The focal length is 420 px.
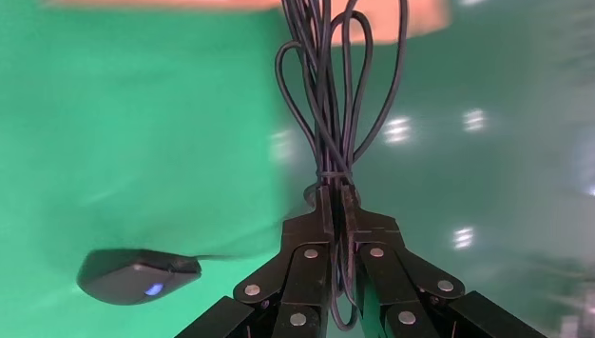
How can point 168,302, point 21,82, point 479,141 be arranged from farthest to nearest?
point 479,141 > point 168,302 > point 21,82

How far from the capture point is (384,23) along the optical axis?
486 millimetres

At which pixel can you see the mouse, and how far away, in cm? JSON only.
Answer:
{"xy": [138, 276], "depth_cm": 35.6}

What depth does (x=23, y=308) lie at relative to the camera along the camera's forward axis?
318 mm

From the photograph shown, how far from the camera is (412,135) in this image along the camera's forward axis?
2.112ft

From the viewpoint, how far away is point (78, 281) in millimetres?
339

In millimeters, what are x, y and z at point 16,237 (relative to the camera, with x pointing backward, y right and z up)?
(-312, -210, -52)

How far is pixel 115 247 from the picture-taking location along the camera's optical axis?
359 millimetres

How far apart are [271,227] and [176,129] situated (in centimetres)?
15.7

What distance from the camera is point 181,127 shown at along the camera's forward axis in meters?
0.388

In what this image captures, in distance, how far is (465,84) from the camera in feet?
2.408

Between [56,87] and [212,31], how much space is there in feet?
0.474

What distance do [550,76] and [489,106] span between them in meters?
0.315

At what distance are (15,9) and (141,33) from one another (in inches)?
3.42

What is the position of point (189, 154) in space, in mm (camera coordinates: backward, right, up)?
(-396, -101, 13)

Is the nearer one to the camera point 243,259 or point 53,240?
point 53,240

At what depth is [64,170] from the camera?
0.329 meters

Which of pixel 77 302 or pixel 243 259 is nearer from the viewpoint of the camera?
pixel 77 302
